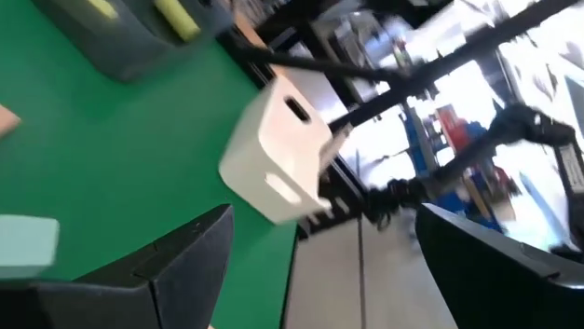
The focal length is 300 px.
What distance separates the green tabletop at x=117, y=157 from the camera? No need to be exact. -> 0.28 metres
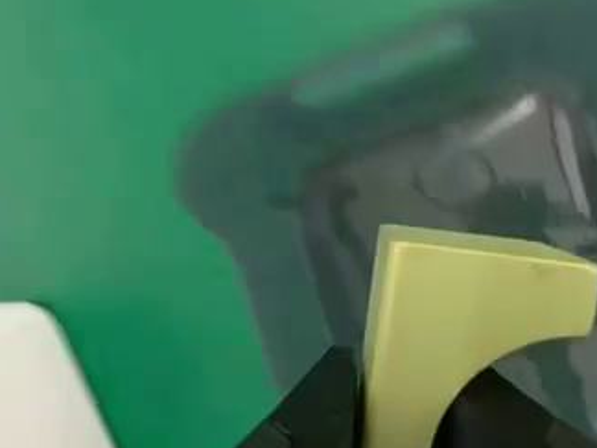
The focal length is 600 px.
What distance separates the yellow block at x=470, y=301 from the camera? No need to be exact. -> 0.08 metres
